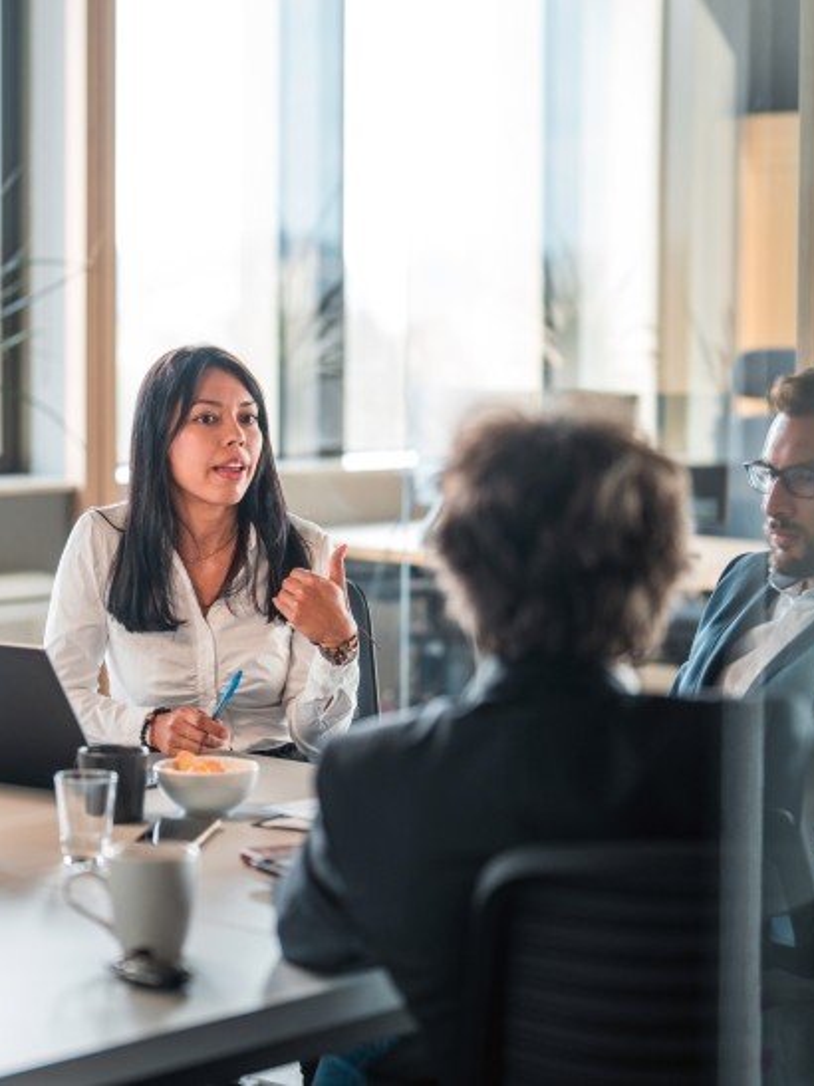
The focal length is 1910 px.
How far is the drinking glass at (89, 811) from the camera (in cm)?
191.1
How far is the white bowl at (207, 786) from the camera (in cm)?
210.5
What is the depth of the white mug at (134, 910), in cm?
155.6
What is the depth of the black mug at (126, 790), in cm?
210.0
